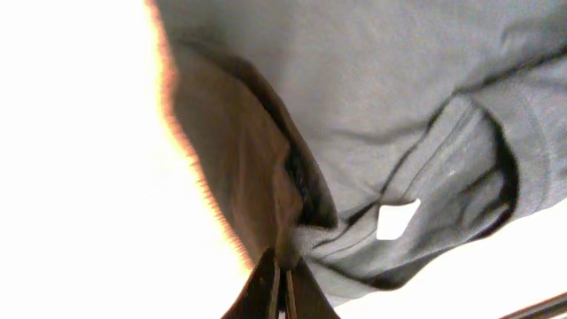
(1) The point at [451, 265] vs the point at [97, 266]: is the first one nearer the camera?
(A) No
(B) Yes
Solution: (A) No
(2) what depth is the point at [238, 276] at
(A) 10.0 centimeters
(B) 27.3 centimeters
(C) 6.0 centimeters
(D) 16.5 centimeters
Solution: (B) 27.3 centimeters
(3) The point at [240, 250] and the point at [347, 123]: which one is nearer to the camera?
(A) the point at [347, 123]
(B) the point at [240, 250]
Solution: (A) the point at [347, 123]
